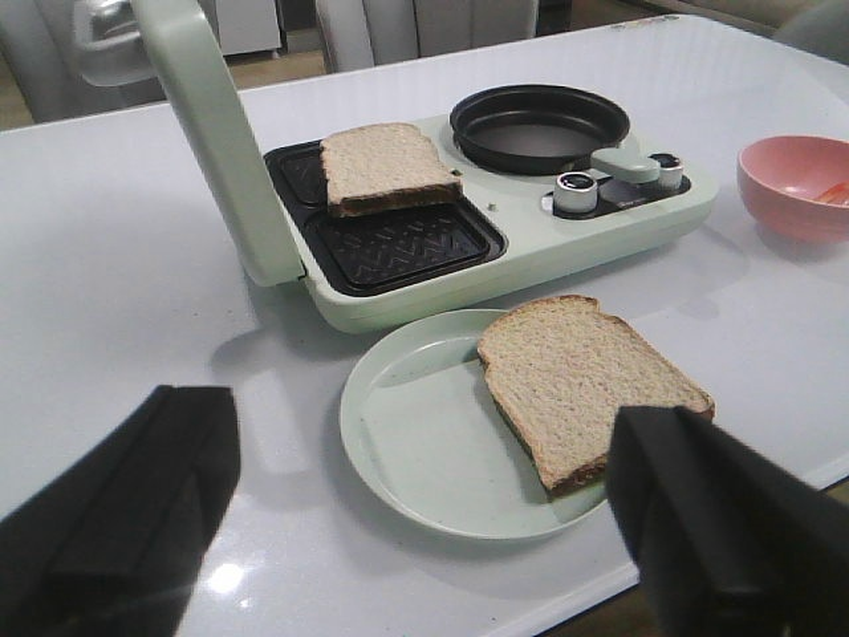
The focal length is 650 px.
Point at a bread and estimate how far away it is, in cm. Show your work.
Pixel: (564, 361)
Edge pixels: (507, 419), (648, 344)
Span in pixels = √((648 - 507)² + (419 - 344)²) = 160 px
True span ≈ 10.7 cm
Depth = focal length × true span / span in pixels = 650 × 10.7 / 160 = 43.5 cm
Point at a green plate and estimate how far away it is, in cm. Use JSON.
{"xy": [429, 441], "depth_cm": 40.7}
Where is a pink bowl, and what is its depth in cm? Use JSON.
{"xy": [783, 171], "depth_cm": 61.1}
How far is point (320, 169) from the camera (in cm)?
58.6
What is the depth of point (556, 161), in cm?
54.7
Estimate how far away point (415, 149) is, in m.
0.566
